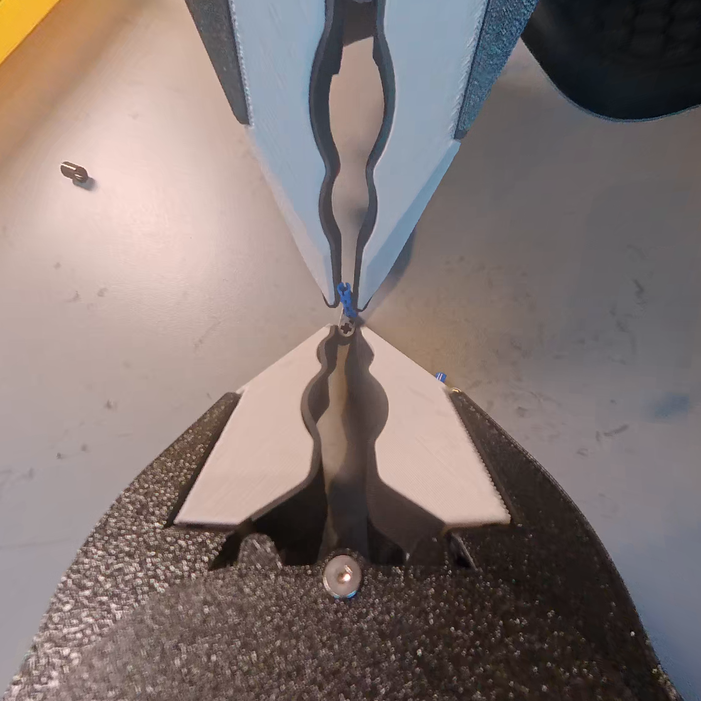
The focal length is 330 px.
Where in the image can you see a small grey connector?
(345, 328)

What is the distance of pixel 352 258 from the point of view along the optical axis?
16.6cm

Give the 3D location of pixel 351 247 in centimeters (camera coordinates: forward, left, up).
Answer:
(16.7, -0.1, 5.1)

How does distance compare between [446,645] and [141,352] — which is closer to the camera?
[446,645]

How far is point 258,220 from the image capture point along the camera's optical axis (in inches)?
6.73

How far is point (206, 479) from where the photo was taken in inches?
2.79

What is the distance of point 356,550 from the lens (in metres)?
0.132

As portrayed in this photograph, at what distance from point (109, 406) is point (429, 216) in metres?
0.174

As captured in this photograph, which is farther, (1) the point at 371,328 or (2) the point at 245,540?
(1) the point at 371,328

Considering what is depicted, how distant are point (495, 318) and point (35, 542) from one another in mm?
217

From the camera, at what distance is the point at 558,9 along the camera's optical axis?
183 mm

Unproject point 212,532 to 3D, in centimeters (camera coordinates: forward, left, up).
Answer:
(6.1, 2.6, -3.4)

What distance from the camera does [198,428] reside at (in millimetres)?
84

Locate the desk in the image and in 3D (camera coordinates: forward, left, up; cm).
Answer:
(104, 354), at (15.3, 11.1, -0.2)

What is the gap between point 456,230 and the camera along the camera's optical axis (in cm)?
16.9

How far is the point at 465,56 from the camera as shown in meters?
0.088

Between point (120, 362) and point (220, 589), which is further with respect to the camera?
point (120, 362)

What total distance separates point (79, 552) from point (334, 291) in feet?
0.435

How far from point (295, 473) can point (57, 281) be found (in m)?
0.167
